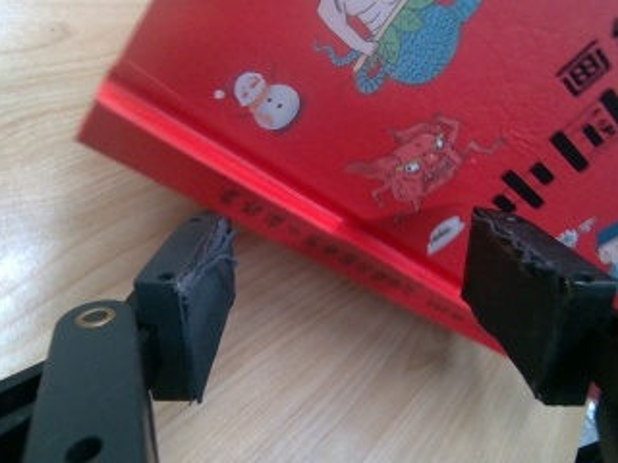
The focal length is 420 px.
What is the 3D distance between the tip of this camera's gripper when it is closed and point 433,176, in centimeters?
4.8

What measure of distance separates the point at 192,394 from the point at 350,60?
9.5 cm

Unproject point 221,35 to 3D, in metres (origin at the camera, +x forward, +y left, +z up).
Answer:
(0.111, 0.023, 0.052)

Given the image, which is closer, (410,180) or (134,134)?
(134,134)

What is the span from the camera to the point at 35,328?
0.134m

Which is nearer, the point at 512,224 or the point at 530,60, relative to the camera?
the point at 512,224

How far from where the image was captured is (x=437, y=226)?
0.500 feet

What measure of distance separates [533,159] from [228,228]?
0.352 feet

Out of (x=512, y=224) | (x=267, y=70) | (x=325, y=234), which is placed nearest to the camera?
(x=512, y=224)

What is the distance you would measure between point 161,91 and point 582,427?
348 millimetres

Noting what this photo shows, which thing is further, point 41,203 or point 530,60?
point 41,203

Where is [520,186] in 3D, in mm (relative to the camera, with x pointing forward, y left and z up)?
(146, -74, 16)

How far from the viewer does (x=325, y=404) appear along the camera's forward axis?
0.609ft

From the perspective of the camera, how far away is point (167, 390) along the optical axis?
7.7cm

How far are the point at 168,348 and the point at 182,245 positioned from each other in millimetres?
21

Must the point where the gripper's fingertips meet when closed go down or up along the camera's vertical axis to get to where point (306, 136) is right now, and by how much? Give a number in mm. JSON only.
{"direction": "up", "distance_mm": 32}

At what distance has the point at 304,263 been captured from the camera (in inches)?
8.37

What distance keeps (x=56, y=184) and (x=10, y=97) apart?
1.57 inches

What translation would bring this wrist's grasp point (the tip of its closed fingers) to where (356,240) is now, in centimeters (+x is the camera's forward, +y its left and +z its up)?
(3.3, -0.6, -0.1)

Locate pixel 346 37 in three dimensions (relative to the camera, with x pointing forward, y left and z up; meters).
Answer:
(0.115, -0.010, 0.054)

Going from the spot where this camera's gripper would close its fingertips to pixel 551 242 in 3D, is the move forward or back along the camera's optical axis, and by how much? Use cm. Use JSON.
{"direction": "back", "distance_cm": 2.4}

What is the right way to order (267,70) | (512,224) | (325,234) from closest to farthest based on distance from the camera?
1. (512,224)
2. (267,70)
3. (325,234)

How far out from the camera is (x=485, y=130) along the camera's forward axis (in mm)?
133

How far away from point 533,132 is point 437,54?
0.040m

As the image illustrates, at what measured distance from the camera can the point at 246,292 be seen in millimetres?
186

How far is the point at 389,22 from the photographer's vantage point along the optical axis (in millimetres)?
114

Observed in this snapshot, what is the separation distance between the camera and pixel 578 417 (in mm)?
299
